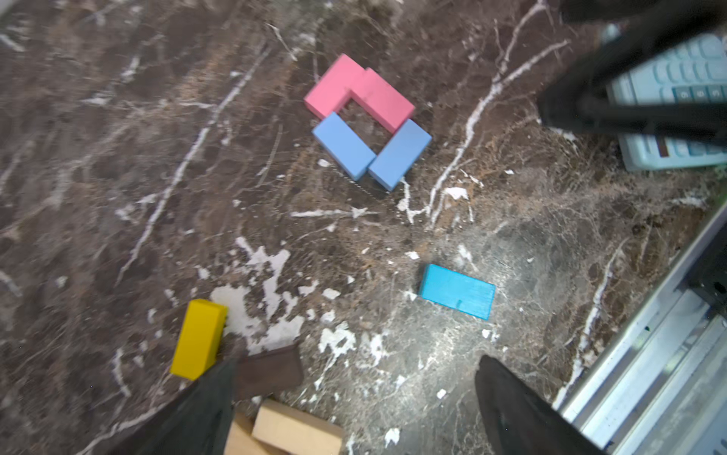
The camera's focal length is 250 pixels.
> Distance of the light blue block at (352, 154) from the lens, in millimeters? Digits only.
243
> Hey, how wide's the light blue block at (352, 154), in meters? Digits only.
0.03
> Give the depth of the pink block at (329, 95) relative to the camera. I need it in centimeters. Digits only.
25
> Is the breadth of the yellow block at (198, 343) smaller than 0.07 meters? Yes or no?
Yes.
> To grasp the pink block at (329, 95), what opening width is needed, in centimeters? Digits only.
3
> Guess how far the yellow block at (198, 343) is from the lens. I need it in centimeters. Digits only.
23
